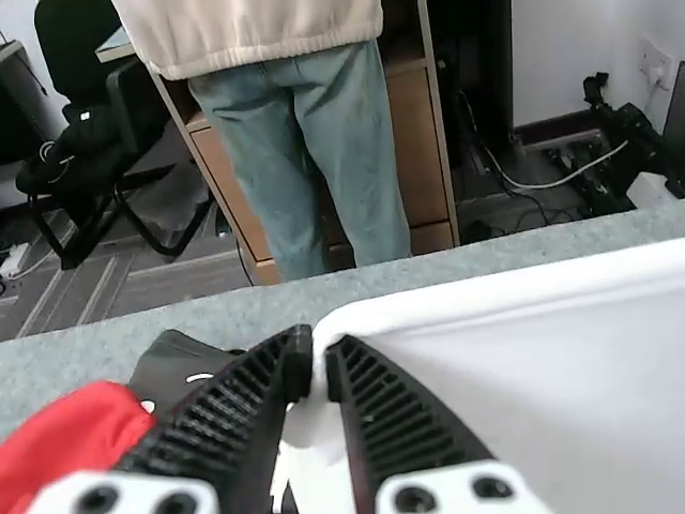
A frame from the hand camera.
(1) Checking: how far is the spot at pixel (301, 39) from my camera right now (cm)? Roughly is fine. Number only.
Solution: 72
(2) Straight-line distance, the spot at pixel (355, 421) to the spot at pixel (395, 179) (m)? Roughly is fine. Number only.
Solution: 0.83
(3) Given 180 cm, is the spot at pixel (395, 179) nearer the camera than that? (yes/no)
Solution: Yes
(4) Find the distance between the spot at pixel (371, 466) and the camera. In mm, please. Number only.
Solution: 82
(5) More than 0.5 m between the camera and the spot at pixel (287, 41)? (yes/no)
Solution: Yes
